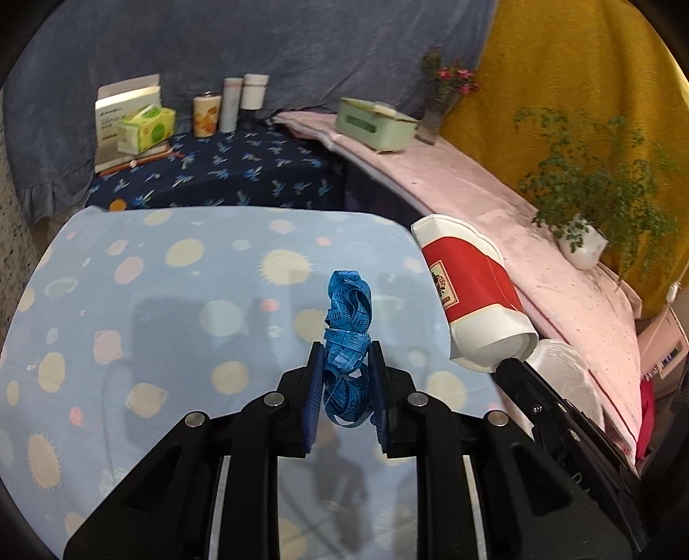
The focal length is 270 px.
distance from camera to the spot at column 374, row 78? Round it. 0.84 meters
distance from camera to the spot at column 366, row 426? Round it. 0.22 meters
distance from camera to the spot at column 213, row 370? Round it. 0.21 meters
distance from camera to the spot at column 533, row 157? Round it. 0.77 meters
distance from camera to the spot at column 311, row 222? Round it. 0.41 meters
